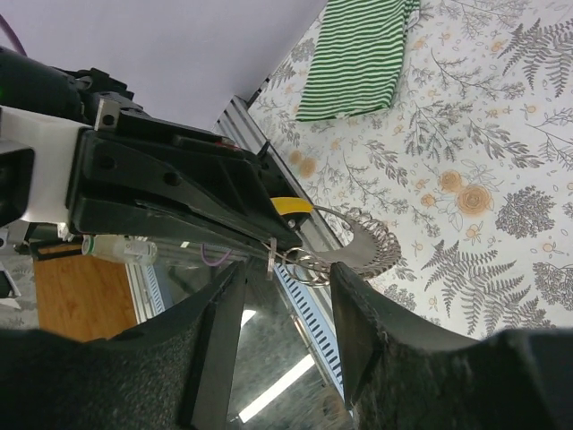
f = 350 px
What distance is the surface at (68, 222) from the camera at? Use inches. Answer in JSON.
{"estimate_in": 7.7}
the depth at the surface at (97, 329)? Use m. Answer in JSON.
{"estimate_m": 1.964}
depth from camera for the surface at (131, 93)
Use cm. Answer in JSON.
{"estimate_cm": 31.2}
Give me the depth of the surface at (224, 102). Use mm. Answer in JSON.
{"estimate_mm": 848}
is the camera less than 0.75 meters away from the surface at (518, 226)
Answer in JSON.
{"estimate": true}
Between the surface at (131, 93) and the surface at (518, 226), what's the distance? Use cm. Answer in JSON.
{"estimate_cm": 43.9}
